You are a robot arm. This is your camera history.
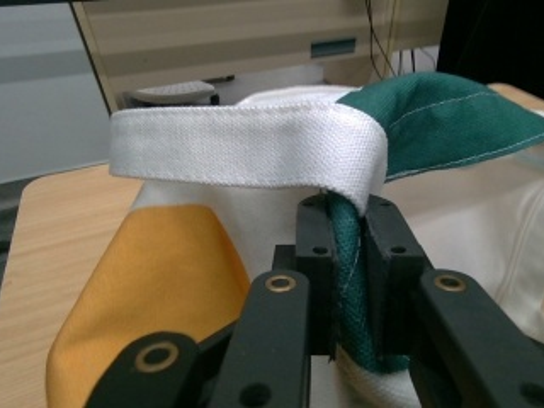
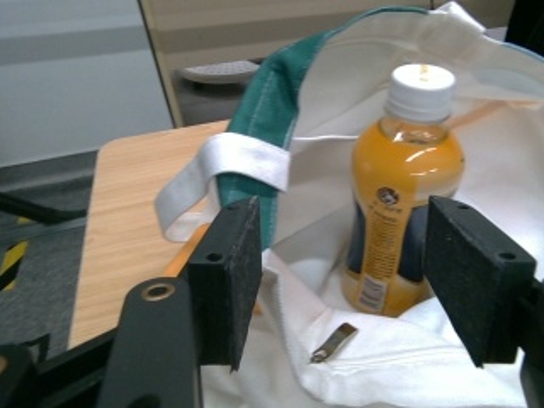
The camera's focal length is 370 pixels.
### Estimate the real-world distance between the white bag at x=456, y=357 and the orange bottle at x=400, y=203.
From the white bag at x=456, y=357 to the orange bottle at x=400, y=203 it is 3.1 inches.

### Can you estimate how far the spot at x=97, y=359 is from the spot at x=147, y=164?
Between the spot at x=147, y=164 and the spot at x=97, y=359, the distance is 14.9 inches.

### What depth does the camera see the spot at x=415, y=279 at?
In camera coordinates, the spot at x=415, y=279 has a depth of 9.1 inches.

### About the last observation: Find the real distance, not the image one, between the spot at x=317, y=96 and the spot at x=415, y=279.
Taking depth into account, the spot at x=317, y=96 and the spot at x=415, y=279 are 5.6 inches apart.

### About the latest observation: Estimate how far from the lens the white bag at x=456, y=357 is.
The camera sees the white bag at x=456, y=357 at a depth of 6.7 inches.

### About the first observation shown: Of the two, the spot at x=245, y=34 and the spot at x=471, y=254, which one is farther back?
Of the spot at x=245, y=34 and the spot at x=471, y=254, the more remote from the camera is the spot at x=245, y=34.

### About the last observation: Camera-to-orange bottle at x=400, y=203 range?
The z-distance from the camera to the orange bottle at x=400, y=203 is 7.2 inches.

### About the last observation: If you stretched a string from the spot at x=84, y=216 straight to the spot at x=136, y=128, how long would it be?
The 3D distance between the spot at x=84, y=216 and the spot at x=136, y=128 comes to 15.0 inches.

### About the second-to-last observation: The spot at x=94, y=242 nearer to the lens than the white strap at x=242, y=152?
nope

